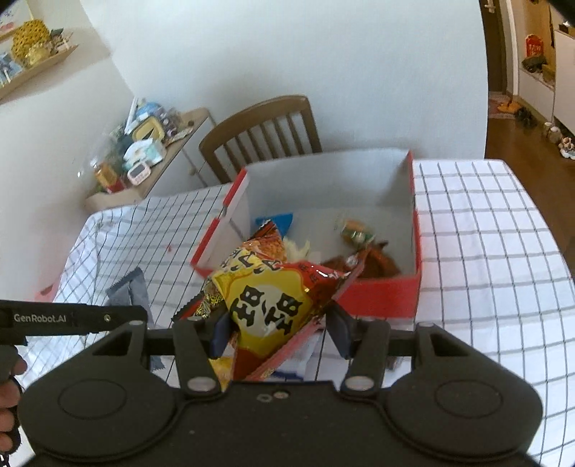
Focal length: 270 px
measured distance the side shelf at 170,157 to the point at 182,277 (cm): 60.5
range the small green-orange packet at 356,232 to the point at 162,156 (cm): 82.2
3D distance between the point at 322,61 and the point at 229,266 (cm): 105.9
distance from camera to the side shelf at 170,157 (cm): 89.9
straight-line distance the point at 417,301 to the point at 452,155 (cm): 118.0
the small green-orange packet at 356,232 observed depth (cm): 37.5
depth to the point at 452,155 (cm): 107.3
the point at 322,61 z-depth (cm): 87.6
